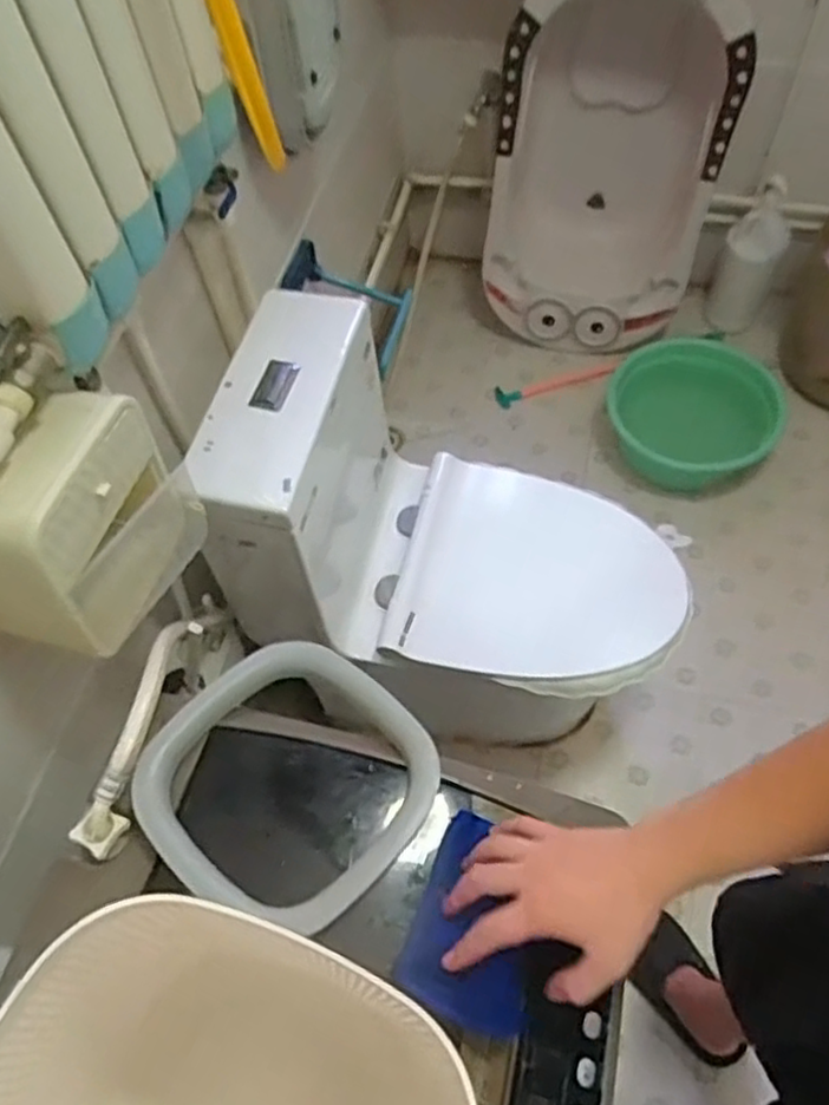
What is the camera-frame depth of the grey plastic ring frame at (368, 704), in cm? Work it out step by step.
Opposite edges: (384, 688), (185, 888)
Real span across the line of sight ≈ 24.1 cm
Span in the image = √((384 − 185)² + (888 − 688)²) = 282 px
Focal length ≈ 800 px
Depth = focal length × real span ÷ span in the image = 800 × 24.1 ÷ 282 = 68.4 cm
